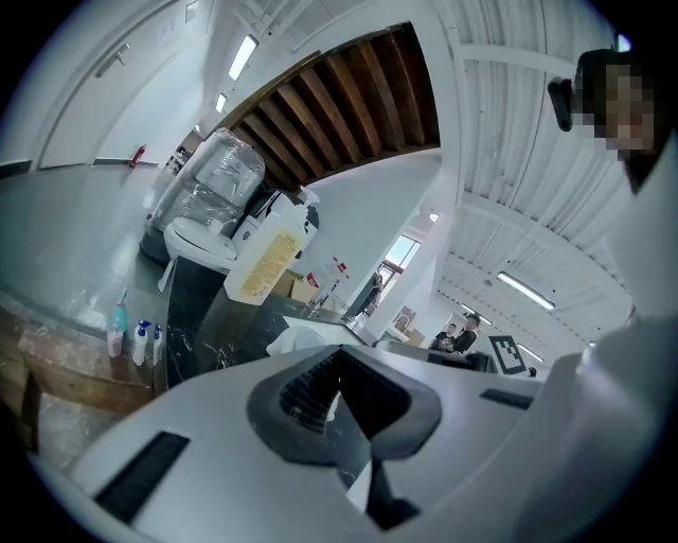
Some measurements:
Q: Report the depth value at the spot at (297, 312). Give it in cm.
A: About 52 centimeters
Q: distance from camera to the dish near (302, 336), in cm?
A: About 25 centimeters
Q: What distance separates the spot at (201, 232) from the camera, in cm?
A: About 75 centimeters
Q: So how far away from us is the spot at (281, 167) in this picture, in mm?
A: About 1947 millimeters
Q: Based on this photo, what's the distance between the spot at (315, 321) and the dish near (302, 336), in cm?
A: About 34 centimeters
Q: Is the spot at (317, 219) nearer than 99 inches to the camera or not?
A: Yes
